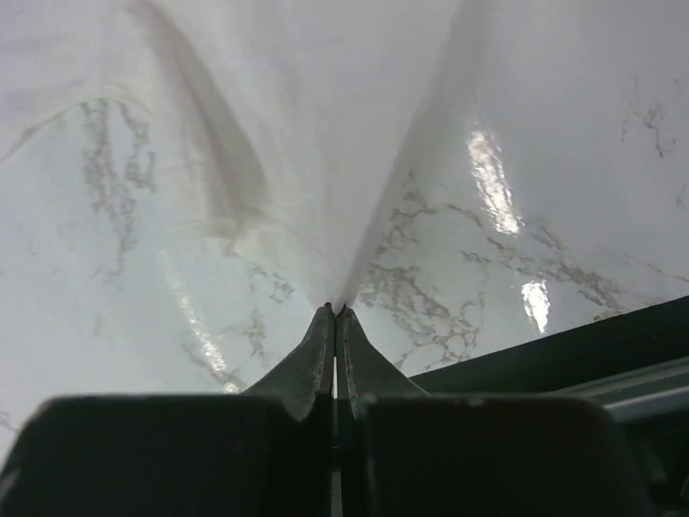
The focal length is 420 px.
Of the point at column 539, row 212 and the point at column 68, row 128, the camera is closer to the point at column 539, row 212.
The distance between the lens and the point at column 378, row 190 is 18cm.
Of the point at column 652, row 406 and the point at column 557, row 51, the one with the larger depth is the point at column 652, row 406.
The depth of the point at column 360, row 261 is 19cm.
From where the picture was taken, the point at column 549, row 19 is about 15cm away.
